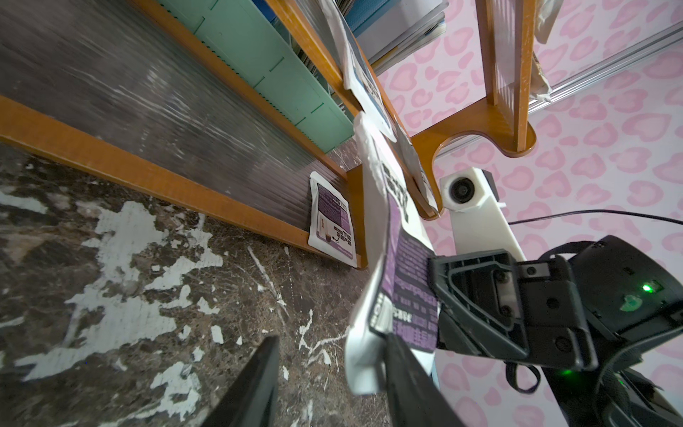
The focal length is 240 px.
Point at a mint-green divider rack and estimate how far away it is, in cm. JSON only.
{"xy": [228, 24], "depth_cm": 24.6}
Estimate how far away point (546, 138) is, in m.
0.677
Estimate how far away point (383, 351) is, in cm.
9.3
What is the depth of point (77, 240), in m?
0.145
